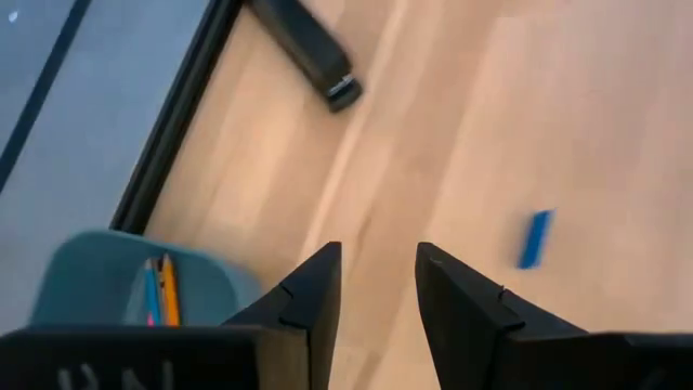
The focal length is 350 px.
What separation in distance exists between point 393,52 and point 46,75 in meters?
1.725

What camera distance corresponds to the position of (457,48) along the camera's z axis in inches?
12.54

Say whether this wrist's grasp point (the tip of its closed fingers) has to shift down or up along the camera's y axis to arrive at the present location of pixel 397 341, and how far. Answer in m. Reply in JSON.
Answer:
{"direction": "down", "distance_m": 0.096}

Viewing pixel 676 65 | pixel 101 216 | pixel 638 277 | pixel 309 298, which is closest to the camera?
pixel 309 298

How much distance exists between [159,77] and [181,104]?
1.247 m

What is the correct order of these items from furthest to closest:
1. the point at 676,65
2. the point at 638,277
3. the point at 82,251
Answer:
the point at 676,65 → the point at 638,277 → the point at 82,251

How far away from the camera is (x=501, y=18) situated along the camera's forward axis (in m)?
0.319

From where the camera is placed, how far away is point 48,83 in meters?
1.410

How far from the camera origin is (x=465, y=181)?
298 millimetres

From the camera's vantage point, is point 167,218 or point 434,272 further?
point 167,218

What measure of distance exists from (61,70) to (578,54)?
5.943ft

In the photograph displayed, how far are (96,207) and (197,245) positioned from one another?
1.264 metres

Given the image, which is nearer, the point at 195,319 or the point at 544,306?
the point at 544,306

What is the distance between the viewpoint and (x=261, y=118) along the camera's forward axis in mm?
328

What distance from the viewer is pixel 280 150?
32.1 cm

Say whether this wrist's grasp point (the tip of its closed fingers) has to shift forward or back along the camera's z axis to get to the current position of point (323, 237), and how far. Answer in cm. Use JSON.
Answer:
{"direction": "forward", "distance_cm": 19.4}

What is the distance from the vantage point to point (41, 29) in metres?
1.457

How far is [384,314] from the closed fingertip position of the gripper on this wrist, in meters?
0.194

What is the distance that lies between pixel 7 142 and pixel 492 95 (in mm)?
1851

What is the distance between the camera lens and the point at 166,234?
1.045 ft

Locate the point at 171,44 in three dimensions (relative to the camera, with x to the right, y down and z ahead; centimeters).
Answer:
(-70.4, -60.7, 137.3)

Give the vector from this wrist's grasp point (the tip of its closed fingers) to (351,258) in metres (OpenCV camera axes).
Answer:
(-0.009, 0.031, 0.188)

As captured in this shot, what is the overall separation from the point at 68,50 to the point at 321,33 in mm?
1684

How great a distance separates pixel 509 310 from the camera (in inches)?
2.49

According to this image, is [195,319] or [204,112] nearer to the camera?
[195,319]

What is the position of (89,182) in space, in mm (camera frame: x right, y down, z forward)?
(-986, -61, 1313)

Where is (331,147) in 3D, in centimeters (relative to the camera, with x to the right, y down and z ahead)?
(-1.6, -4.6, 31.6)
